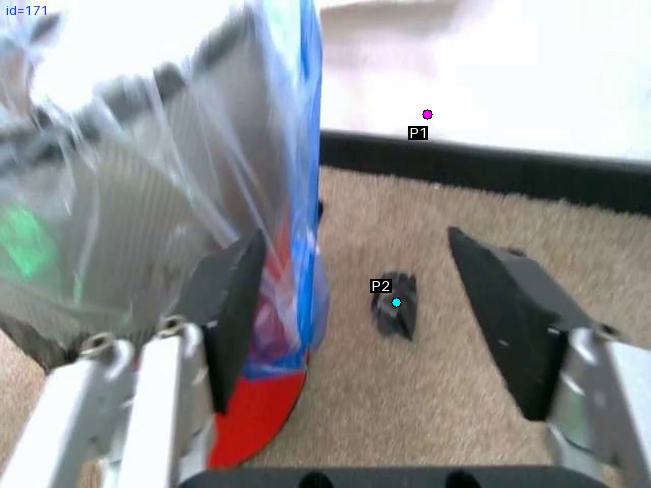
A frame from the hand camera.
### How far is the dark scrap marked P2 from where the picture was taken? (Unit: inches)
Relative to the camera, the dark scrap marked P2 sits at a depth of 14.6 inches.

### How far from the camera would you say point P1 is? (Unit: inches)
Measured from the camera, point P1 is 17.3 inches away.

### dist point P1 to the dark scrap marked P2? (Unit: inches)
The vector from point P1 to the dark scrap marked P2 has a length of 7.9 inches.

